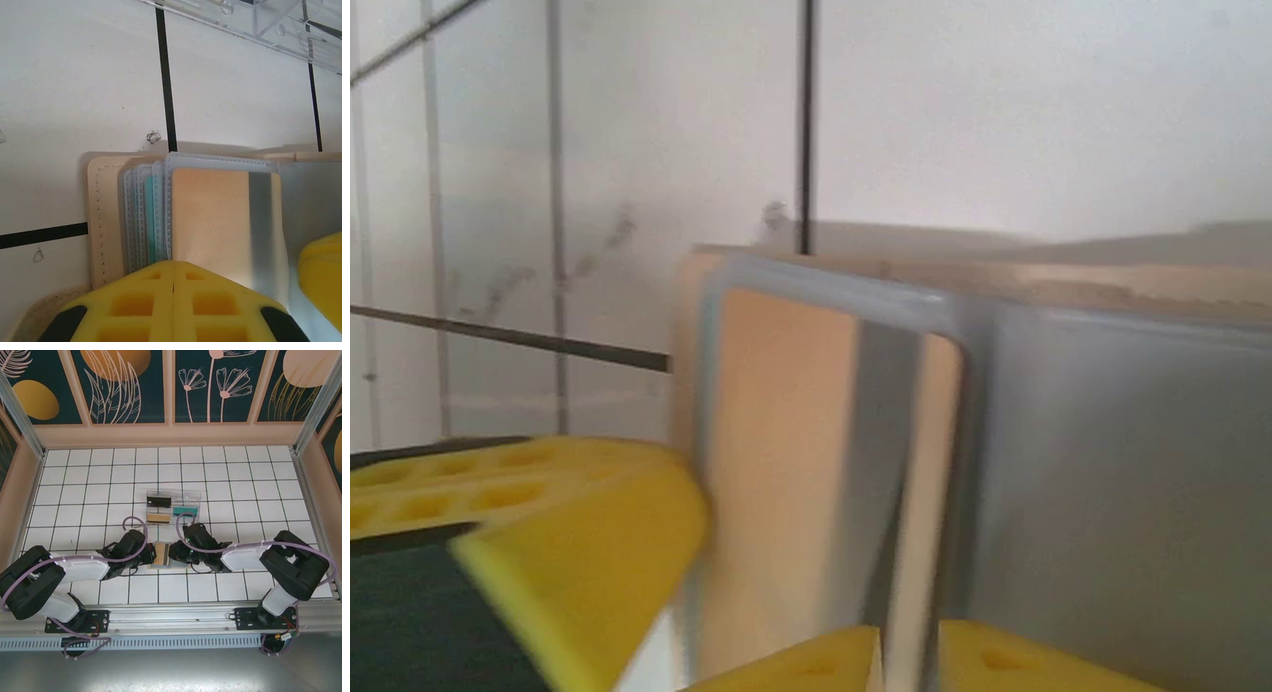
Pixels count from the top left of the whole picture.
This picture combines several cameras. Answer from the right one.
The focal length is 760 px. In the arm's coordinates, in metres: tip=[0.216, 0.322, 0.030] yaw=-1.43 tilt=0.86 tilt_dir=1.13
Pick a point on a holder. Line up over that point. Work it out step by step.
Holder: pixel (1145, 278)
Spot straight below the gripper: (1005, 619)
Offset right in the picture ≈ 0.024 m
Offset up in the picture ≈ 0.045 m
Picture right, in the arm's axes = (cos(yaw), sin(yaw)) = (cos(-1.43), sin(-1.43)) = (0.140, -0.990)
Picture up, in the arm's axes = (-sin(yaw), cos(yaw)) = (0.990, 0.140)
Move = offset right · picture right + offset up · picture up = 0.024 · (0.140, -0.990) + 0.045 · (0.990, 0.140) = (0.048, -0.017) m
New position = tip + move = (0.216, 0.322) + (0.048, -0.017) = (0.264, 0.305) m
Distance to move = √(0.048² + (-0.017)²) = 0.051 m
Lined up before moving (within 0.02 m)? 0.051 ≥ 0.02, so no
